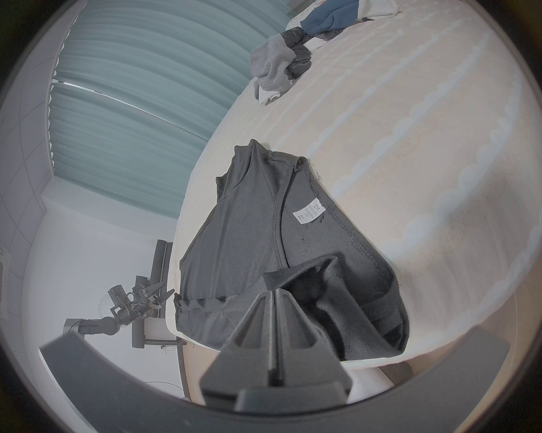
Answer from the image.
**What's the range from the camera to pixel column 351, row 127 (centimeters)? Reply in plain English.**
The distance between the lens and pixel column 351, row 127 is 14 cm.

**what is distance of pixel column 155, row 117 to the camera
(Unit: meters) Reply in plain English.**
Pixel column 155, row 117 is at a depth of 1.14 m.

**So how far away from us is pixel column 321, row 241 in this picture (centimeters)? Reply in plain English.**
Looking through the camera, pixel column 321, row 241 is about 13 cm away.

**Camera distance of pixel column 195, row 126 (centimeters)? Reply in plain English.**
From where the picture was taken, pixel column 195, row 126 is about 135 cm away.

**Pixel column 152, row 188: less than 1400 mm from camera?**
no

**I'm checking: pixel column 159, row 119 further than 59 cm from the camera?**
yes

